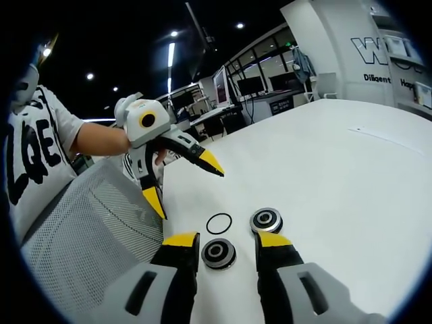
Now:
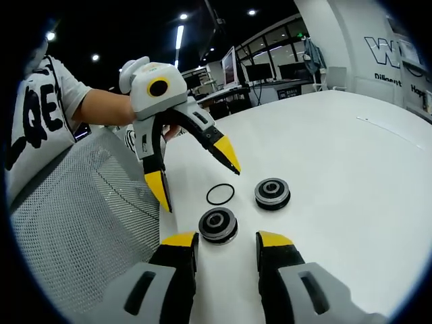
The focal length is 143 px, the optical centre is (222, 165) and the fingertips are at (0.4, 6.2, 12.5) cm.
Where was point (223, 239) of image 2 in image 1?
[224, 266]
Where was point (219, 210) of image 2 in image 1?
[219, 241]
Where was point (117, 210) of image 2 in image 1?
[123, 238]
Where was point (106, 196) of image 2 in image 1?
[112, 225]
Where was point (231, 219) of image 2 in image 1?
[230, 247]
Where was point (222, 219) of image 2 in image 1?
[221, 249]
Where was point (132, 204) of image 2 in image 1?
[136, 230]
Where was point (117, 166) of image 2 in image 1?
[118, 195]
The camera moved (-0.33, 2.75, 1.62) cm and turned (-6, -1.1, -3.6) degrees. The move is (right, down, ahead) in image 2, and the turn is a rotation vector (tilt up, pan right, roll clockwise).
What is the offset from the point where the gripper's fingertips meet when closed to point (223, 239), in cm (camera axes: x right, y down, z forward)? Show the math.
In image 1: (224, 266)
Lens distortion: too large to triangulate
Depth: about 13.2 cm
Right of the camera: about 0.1 cm
Down from the camera: about 7.5 cm
From the fingertips = (right, down, depth) - fingertips = (0.1, 7.5, 13.2) - (0.4, 6.2, 12.5) = (-0.3, 1.3, 0.7) cm
Between the fingers? maybe
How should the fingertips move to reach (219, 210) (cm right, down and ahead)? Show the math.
In image 1: (219, 241)
Lens distortion: too large to triangulate
Depth: about 15.9 cm
Right of the camera: about -0.3 cm
Down from the camera: about 5.2 cm
From the fingertips = (right, down, depth) - fingertips = (-0.3, 5.2, 15.9) - (0.4, 6.2, 12.5) = (-0.7, -1.0, 3.4) cm
Between the fingers? no
